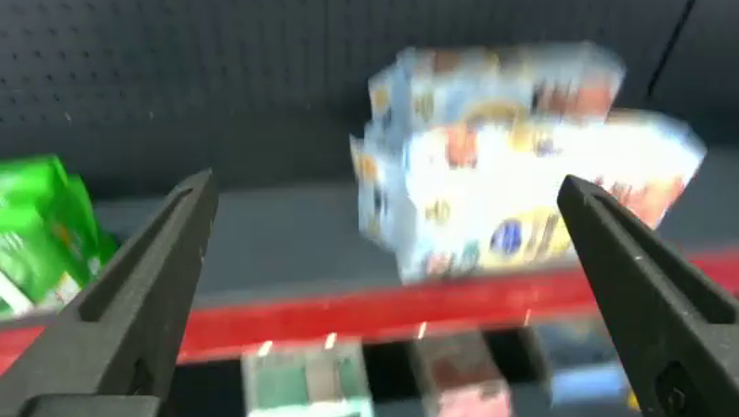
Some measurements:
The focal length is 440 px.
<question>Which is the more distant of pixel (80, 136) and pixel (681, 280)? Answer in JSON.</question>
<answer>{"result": "pixel (80, 136)"}</answer>
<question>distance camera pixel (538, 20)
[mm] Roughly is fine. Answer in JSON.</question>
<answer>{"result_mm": 546}</answer>
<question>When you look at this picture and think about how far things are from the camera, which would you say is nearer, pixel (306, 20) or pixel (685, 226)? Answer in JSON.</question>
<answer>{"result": "pixel (685, 226)"}</answer>
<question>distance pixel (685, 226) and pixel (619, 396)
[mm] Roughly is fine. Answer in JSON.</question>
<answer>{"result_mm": 413}</answer>
